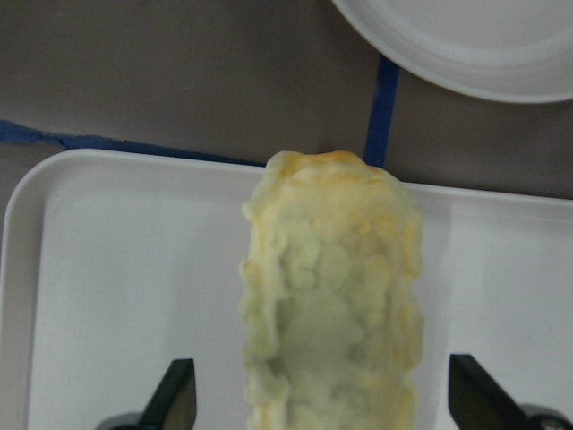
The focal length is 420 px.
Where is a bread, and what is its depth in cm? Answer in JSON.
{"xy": [328, 296], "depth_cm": 14.7}
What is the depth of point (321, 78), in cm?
19.0
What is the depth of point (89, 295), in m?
0.186
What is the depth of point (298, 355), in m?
0.149
